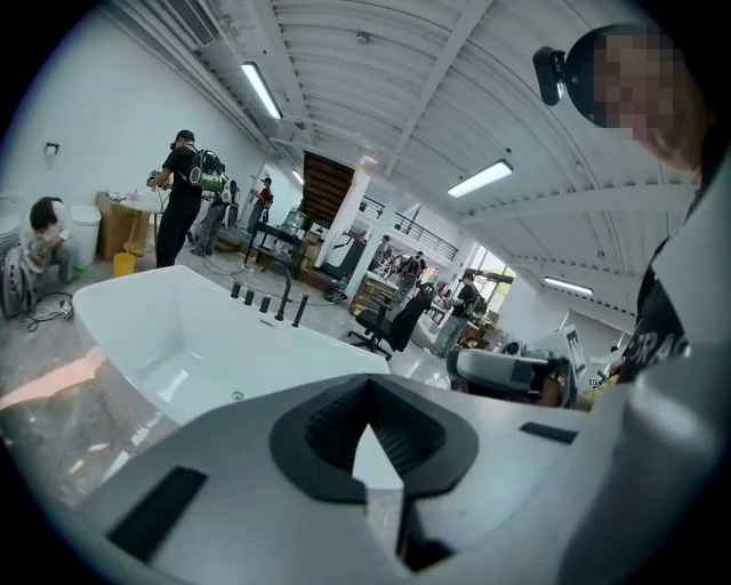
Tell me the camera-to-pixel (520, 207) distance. about 176 cm
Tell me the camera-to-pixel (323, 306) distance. about 272 cm
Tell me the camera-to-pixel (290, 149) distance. about 310 cm
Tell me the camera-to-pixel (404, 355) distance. about 240 cm
